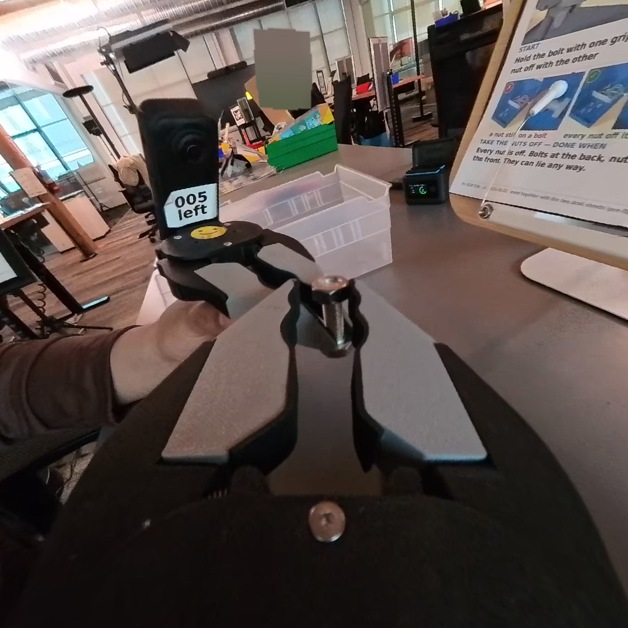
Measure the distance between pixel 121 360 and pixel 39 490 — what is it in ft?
1.100

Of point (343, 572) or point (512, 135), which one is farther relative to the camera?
point (512, 135)

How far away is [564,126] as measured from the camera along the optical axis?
20.6cm

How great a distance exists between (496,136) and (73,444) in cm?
59.8

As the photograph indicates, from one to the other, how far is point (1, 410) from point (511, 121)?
21.26 inches

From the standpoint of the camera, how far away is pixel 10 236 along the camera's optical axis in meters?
2.198

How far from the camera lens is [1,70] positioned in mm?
4271

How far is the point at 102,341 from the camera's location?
32.6cm

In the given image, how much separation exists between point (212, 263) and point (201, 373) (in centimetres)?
13.3

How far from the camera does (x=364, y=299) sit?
0.117 metres

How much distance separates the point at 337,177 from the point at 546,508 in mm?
532

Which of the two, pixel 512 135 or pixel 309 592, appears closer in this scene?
pixel 309 592

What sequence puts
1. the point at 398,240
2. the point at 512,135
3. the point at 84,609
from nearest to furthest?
the point at 84,609 < the point at 512,135 < the point at 398,240

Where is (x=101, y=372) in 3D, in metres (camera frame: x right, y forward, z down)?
(-0.211, 0.314, 0.058)

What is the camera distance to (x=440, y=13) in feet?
15.543

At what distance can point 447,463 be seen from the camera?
6.2 centimetres

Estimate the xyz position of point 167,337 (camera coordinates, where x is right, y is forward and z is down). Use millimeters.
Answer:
(-121, 260, 19)

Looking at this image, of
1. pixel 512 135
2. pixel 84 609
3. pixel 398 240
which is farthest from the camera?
pixel 398 240

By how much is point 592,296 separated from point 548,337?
62 millimetres

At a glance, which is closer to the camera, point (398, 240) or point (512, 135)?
point (512, 135)

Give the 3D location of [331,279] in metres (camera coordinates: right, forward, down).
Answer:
(0.009, 0.145, -0.017)

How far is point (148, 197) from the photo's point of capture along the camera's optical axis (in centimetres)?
439.6

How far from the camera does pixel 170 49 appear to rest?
1.373 metres
